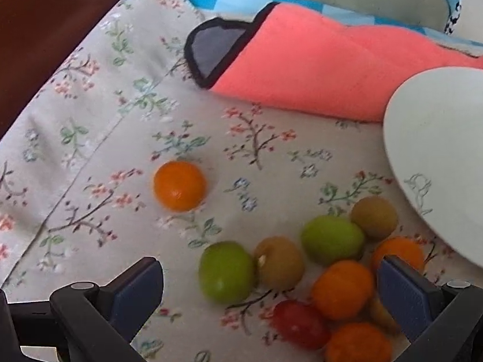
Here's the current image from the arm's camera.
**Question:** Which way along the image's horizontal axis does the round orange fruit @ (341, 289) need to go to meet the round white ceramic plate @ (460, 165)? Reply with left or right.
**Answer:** right

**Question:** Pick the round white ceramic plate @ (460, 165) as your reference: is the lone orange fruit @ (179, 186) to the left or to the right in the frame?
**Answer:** left

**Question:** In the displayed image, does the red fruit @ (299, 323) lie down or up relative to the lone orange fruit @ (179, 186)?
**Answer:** down

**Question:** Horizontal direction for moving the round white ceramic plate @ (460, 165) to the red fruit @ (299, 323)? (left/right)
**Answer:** left

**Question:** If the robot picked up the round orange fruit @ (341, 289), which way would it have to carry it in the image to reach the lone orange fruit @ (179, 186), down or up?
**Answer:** up

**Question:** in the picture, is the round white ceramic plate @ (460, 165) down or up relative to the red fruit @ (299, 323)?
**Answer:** up

